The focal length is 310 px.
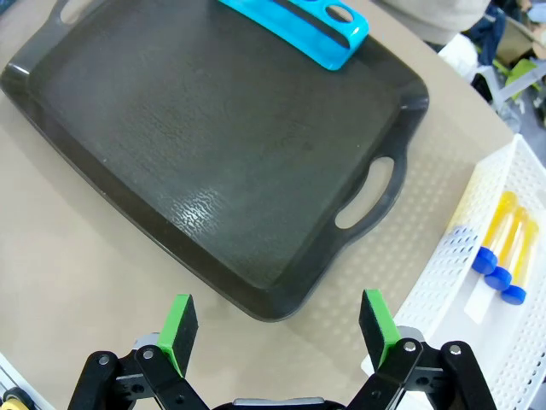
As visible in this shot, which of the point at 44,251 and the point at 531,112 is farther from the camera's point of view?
the point at 531,112

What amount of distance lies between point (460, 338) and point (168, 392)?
31.9cm

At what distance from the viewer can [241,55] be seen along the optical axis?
28.1 cm

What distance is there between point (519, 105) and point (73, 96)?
2252 millimetres

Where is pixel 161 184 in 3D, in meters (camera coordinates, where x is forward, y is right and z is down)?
(0.253, -0.096, -0.022)

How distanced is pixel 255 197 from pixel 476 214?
0.21 meters

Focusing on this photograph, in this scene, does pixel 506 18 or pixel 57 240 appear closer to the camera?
pixel 57 240

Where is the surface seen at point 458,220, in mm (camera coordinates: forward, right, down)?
(276, 188, 11)

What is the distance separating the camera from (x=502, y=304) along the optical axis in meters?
0.29

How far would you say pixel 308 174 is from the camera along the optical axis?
27.5cm

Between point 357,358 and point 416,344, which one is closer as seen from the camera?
point 416,344

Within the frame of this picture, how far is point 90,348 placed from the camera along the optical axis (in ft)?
0.74

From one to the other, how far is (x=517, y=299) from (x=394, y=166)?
0.22 meters

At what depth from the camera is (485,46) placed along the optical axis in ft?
4.60

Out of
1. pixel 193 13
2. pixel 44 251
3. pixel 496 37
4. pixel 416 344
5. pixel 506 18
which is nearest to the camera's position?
pixel 416 344

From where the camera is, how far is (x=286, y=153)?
27.4cm

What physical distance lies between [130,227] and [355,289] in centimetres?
20.6

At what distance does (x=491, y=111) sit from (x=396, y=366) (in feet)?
1.33

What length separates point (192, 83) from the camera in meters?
0.27

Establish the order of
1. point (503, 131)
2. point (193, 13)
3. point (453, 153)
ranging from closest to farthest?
point (193, 13), point (453, 153), point (503, 131)

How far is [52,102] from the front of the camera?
0.806 ft

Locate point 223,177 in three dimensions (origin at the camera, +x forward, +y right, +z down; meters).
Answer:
(0.262, -0.043, -0.028)

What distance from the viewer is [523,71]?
129.2cm
